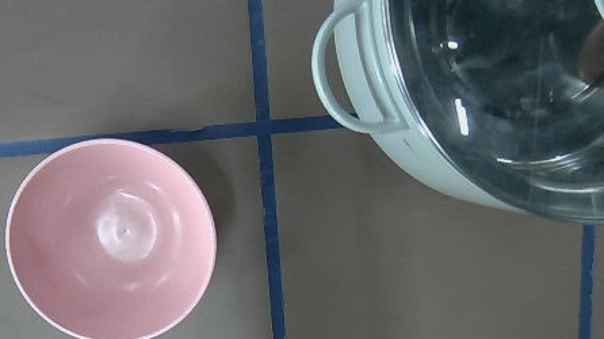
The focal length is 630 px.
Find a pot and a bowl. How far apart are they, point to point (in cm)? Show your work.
Pot: pixel (478, 46), depth ≈ 40.2 cm
Bowl: pixel (111, 227), depth ≈ 44.7 cm
Difference across the image ≈ 27.1 cm
Depth difference = 44.7 − 40.2 = 4.5 cm
Total distance = √(difference across the image² + depth difference²) = √(27.1² + 4.5²) = 27.5 cm
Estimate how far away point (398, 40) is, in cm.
31.4
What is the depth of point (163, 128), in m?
0.44
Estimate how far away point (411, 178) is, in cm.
45.7
